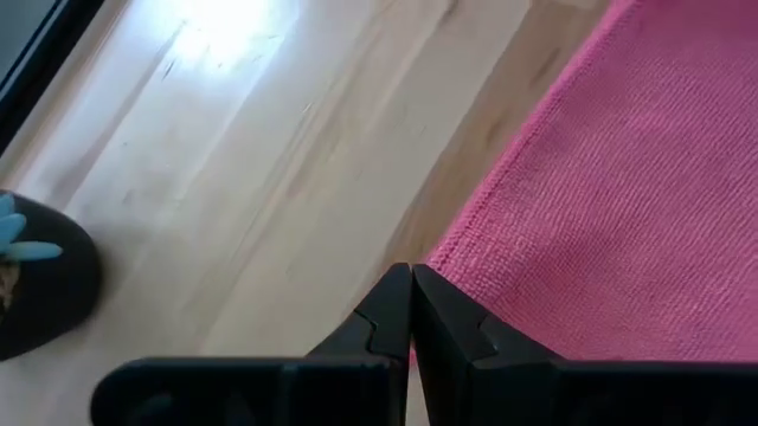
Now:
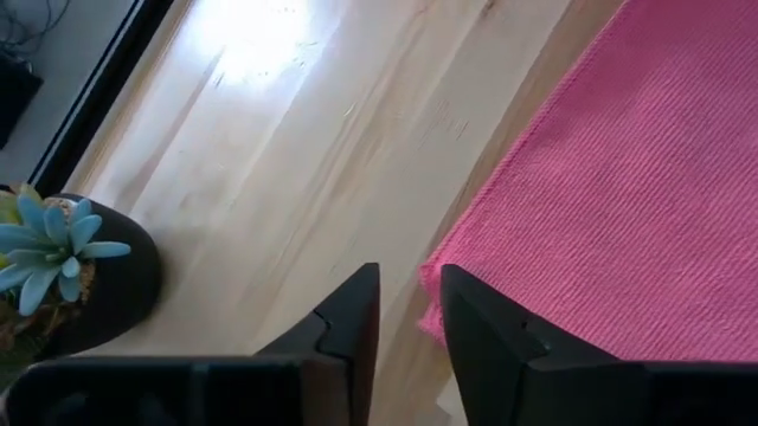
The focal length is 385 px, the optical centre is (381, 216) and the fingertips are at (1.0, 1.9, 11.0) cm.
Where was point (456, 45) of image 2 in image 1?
[417, 48]
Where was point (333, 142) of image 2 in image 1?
[289, 141]
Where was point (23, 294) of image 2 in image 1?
out of view
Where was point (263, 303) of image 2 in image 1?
[212, 306]
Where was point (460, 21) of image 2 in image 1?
[420, 23]
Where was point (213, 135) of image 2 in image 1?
[160, 128]
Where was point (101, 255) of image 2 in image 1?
[26, 257]
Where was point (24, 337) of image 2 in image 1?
out of view
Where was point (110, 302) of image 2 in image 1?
[38, 307]
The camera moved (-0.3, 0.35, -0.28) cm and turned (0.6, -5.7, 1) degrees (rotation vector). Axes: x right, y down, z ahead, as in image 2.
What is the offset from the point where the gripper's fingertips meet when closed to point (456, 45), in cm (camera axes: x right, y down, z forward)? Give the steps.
Match in image 1: (417, 48)
Lens distortion: small
With the camera's turn undone = (417, 48) rotated by (-0.6, 5.7, -1) degrees = (453, 50)
Parallax in y = 50 − 45 = 5 px, too small to triangulate
Estimated depth ≈ 22.5 cm
Right of the camera = (x − centre x) × depth / focal length = (456 − 381) × 22.5 / 385 = 4.4 cm
Down from the camera = (y − centre y) × depth / focal length = (45 − 216) × 22.5 / 385 = -10.0 cm
Offset = (right, down, depth) − fingertips = (4.4, -10.0, 22.5) − (1.0, 1.9, 11.0) = (3.4, -11.9, 11.5) cm
Would the fingertips close on that exact spot? no
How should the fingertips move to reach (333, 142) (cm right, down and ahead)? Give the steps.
Match in image 1: (289, 141)
Lens distortion: small
With the camera's turn undone = (289, 141) rotated by (-0.6, 5.7, -1) degrees = (328, 148)
Parallax in y = 148 − 142 = 6 px, too small to triangulate
Estimated depth ≈ 24.3 cm
Right of the camera = (x − centre x) × depth / focal length = (333 − 381) × 24.3 / 385 = -3.0 cm
Down from the camera = (y − centre y) × depth / focal length = (142 − 216) × 24.3 / 385 = -4.7 cm
Offset = (right, down, depth) − fingertips = (-3.0, -4.7, 24.3) − (1.0, 1.9, 11.0) = (-4.0, -6.6, 13.3) cm
Would the fingertips close on that exact spot? no
